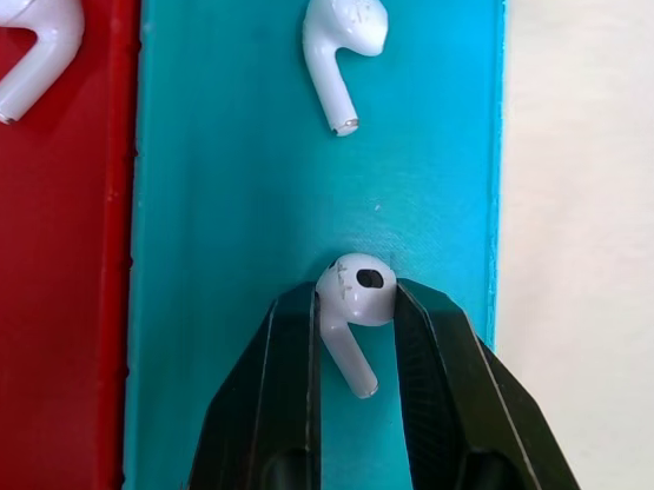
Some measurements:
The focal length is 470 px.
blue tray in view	Yes.
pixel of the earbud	x=352, y=303
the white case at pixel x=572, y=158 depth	Not in the image.
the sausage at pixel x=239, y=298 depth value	No sausage in this image.
